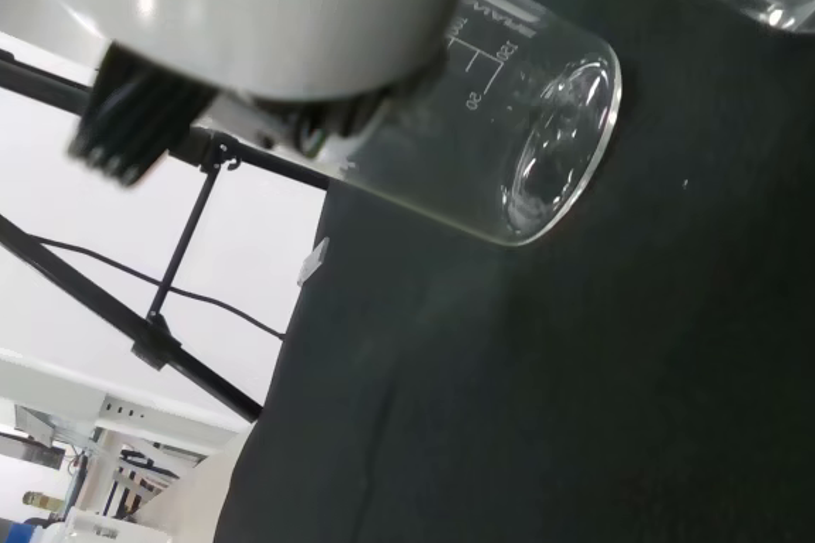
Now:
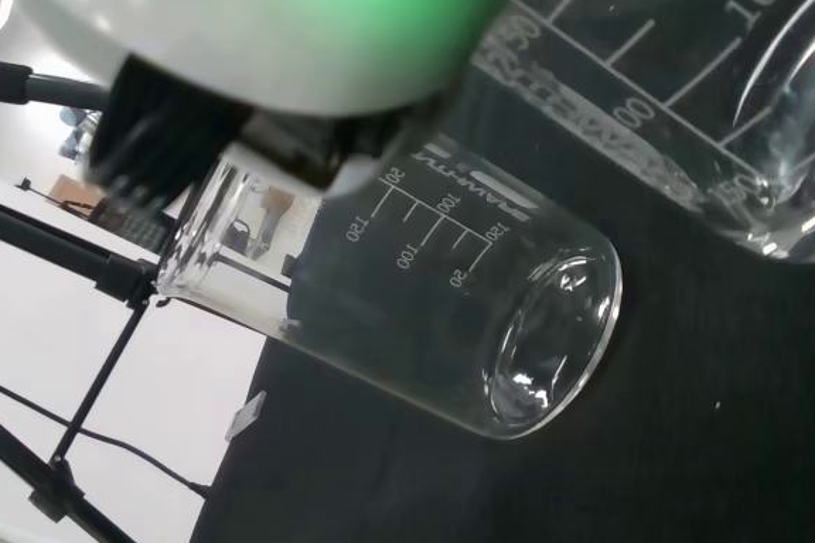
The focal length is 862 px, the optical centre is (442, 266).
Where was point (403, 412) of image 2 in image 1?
[439, 236]
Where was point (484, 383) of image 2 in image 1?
[502, 197]
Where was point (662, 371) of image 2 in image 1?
[647, 162]
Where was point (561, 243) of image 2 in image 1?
[568, 57]
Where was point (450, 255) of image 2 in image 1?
[465, 78]
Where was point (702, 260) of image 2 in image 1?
[687, 54]
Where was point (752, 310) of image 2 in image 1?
[723, 93]
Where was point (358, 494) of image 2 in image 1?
[403, 312]
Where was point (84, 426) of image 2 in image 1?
[174, 284]
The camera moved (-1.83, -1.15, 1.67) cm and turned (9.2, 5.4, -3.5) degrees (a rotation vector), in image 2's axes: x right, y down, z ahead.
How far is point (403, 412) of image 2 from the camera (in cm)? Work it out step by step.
In image 1: (439, 236)
Lens distortion: small
With the camera's turn undone = (439, 236) rotated by (-9.2, -5.4, 3.5) degrees = (355, 373)
Parallax in x = 355 - 403 = -48 px
Pixels from centre = 355 - 442 = -87 px
Depth = (focal length * move right - pixels from centre * move ahead) / parallax = (862 * (-1.83) - (-87) * 1.67) / (-48) = (-1577.46 - (-145.29)) / (-48) = -1432.17 / (-48) = 29.8 cm
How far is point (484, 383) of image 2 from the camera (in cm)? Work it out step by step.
In image 1: (502, 197)
Lens distortion: small
With the camera's turn undone = (502, 197) rotated by (-9.2, -5.4, 3.5) degrees = (420, 337)
Parallax in x = 420 - 484 = -64 px
Pixels from centre = 420 - 442 = -22 px
Depth = (focal length * move right - pixels from centre * move ahead) / parallax = (862 * (-1.83) - (-22) * 1.67) / (-64) = (-1577.46 - (-36.74)) / (-64) = -1540.72 / (-64) = 24.1 cm
